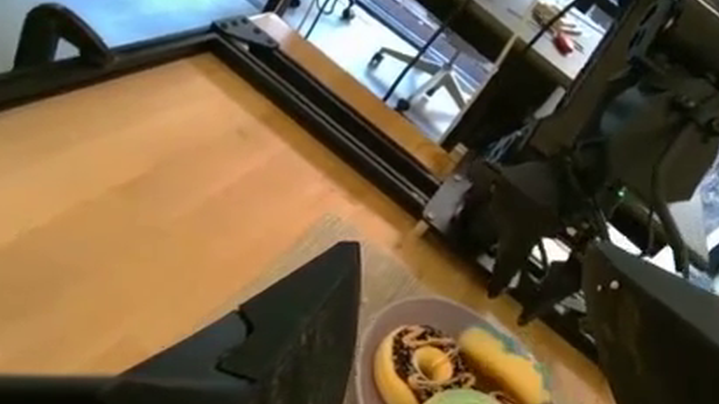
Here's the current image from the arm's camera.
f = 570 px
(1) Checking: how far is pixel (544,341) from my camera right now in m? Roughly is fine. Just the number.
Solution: 0.59
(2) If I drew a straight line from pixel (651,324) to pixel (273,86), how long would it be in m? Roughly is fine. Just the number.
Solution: 0.61
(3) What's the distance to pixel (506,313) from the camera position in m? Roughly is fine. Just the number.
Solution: 0.59
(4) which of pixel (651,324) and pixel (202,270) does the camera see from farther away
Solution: pixel (202,270)
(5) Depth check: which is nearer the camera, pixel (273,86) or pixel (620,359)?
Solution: pixel (620,359)
